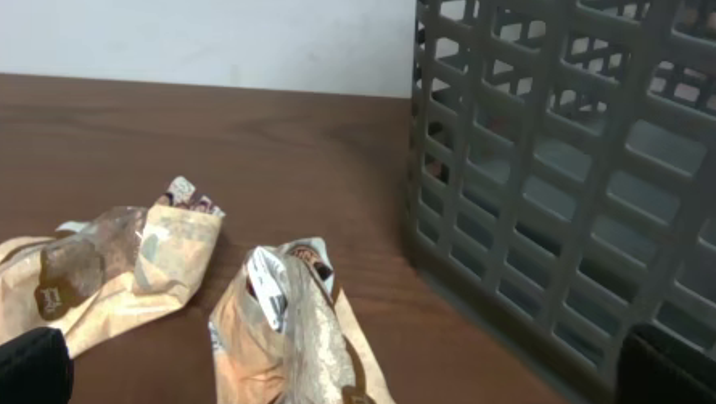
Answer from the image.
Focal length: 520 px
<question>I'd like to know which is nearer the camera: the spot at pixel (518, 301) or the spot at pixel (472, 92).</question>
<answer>The spot at pixel (472, 92).</answer>
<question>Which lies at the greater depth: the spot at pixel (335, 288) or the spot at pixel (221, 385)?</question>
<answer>The spot at pixel (335, 288).</answer>
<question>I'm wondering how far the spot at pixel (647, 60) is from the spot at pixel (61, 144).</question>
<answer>18.1 inches.</answer>
